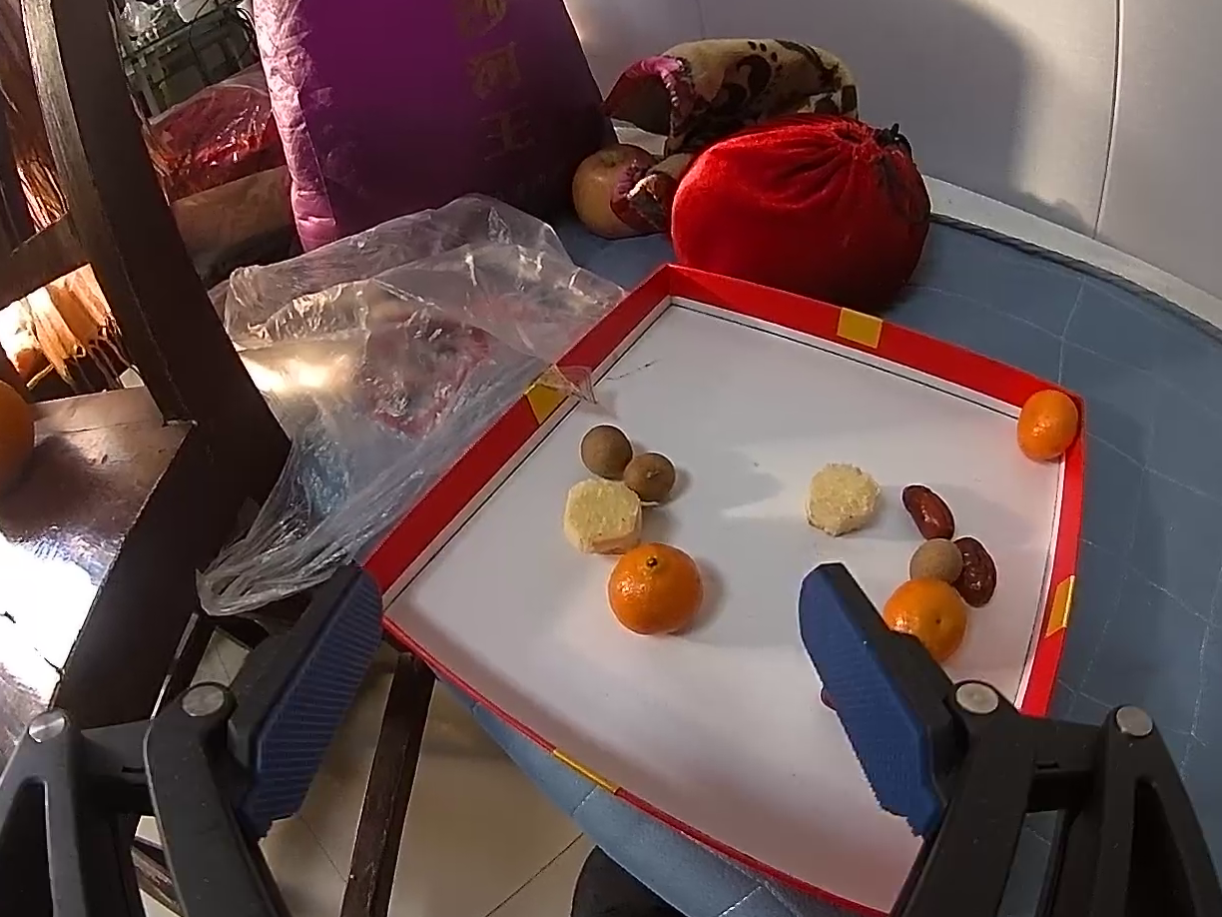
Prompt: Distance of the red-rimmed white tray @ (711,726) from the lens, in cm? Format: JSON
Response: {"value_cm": 19.7}

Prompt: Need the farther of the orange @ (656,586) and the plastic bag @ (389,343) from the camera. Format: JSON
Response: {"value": "plastic bag"}

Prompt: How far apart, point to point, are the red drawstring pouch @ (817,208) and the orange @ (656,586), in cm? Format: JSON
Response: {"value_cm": 23.8}

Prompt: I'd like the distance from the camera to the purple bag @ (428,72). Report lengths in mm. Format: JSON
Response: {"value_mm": 372}

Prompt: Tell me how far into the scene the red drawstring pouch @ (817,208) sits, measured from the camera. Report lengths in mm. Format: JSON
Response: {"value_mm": 326}

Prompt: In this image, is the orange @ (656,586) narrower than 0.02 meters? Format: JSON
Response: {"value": false}

